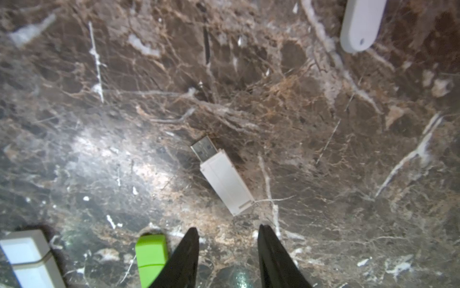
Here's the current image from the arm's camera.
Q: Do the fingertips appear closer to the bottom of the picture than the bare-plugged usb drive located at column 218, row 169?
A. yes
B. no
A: A.
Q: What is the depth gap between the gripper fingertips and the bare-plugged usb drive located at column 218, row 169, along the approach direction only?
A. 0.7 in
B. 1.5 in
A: A.
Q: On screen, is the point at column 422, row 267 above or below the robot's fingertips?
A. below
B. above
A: A.
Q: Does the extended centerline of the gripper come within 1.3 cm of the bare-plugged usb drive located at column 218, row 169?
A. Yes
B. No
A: B.
